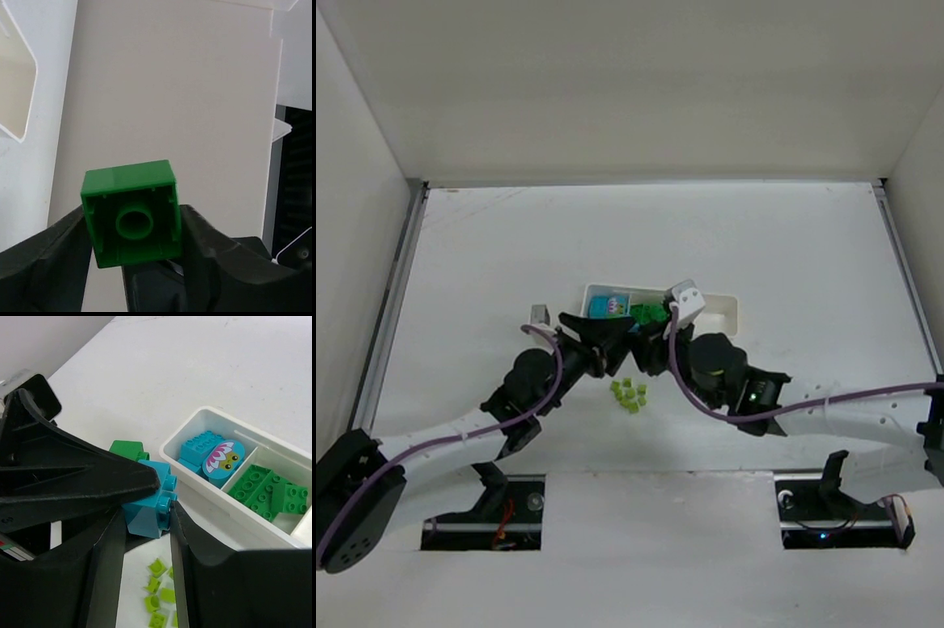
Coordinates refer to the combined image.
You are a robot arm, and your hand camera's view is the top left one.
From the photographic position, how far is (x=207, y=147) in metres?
0.82

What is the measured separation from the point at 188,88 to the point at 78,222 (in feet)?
2.46

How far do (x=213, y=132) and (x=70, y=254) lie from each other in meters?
0.75

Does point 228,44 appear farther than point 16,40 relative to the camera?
Yes

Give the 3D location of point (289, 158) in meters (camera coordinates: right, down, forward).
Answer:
(1.775, 0.035, 4.194)

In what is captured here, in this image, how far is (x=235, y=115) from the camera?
836 millimetres

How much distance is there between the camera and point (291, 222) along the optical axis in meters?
3.99

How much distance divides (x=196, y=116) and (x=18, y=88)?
53.6 cm

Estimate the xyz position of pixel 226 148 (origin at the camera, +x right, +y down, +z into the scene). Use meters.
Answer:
(0.182, -0.018, 0.825)

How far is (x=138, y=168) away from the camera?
0.12 meters

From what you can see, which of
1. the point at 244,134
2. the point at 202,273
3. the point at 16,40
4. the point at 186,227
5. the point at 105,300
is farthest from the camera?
the point at 244,134

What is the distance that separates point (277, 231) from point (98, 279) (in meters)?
3.83

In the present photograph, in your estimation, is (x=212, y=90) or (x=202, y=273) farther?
(x=212, y=90)

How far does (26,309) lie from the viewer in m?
0.07

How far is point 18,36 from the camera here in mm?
308

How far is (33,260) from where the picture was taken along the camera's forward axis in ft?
0.26

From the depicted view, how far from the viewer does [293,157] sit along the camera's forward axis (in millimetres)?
4133
